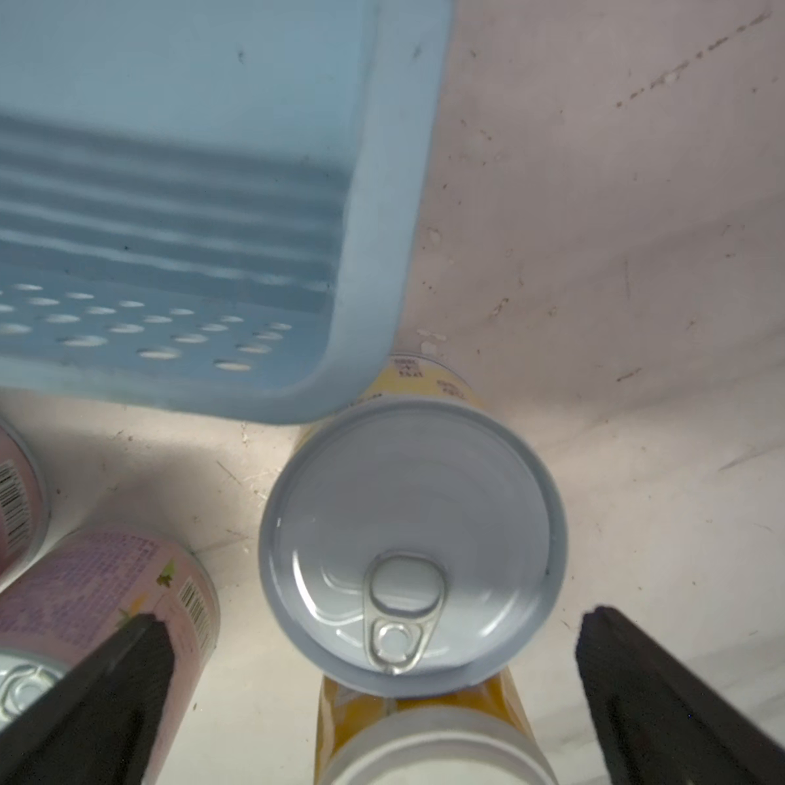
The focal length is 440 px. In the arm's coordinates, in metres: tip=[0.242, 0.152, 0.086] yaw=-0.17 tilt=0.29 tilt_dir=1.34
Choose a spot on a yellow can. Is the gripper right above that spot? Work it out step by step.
Yellow can: pixel (458, 737)
Where the gripper would land: (372, 587)
Offset right in the picture: about 0.022 m
Offset up in the picture: about -0.035 m
Picture right, in the arm's axes = (cos(yaw), sin(yaw)) = (cos(-0.17), sin(-0.17)) = (0.986, -0.169)
Picture up, in the arm's axes = (-sin(yaw), cos(yaw)) = (0.169, 0.986)
Move = offset right * picture right + offset up * picture up = 0.022 * (0.986, -0.169) + (-0.035) * (0.169, 0.986) = (0.016, -0.038) m
Goal = tip + move = (0.242, 0.152) + (0.016, -0.038) = (0.258, 0.114) m
Length of the move = sqrt(0.016^2 + (-0.038)^2) = 0.041 m
Lined up (within 0.02 m)? 0.041 >= 0.02, so no
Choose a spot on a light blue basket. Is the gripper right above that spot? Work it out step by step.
Light blue basket: pixel (74, 197)
Where the gripper would land: (372, 587)
Offset right in the picture: about -0.098 m
Offset up in the picture: about 0.097 m
Picture right, in the arm's axes = (cos(yaw), sin(yaw)) = (cos(-0.17), sin(-0.17)) = (0.986, -0.169)
Picture up, in the arm's axes = (-sin(yaw), cos(yaw)) = (0.169, 0.986)
Move = offset right * picture right + offset up * picture up = -0.098 * (0.986, -0.169) + 0.097 * (0.169, 0.986) = (-0.080, 0.112) m
Goal = tip + move = (0.242, 0.152) + (-0.080, 0.112) = (0.162, 0.264) m
Length of the move = sqrt((-0.080)^2 + 0.112^2) = 0.138 m
Lined up (within 0.02 m)? 0.138 >= 0.02, so no
